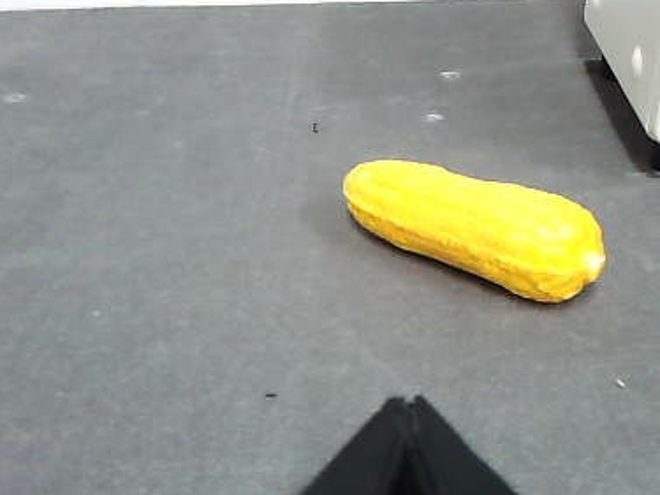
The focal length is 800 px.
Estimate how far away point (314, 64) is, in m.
0.600
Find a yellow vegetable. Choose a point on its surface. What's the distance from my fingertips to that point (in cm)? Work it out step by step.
Where the fingertips would meet: at (412, 454), depth: about 12.3 cm
Yellow vegetable: at (527, 238), depth: about 32.8 cm
Ahead = object depth - fingertip depth = 32.8 - 12.3 = 20.5 cm
Right of the fingertips: about 4.9 cm
Down from the fingertips: about -3.9 cm
Distance = sqrt(ahead^2 + right^2 + down^2) = sqrt(20.5^2 + 4.9^2 + (-3.9)^2) = 21.4 cm
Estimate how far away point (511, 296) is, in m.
0.352
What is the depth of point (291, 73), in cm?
58.7
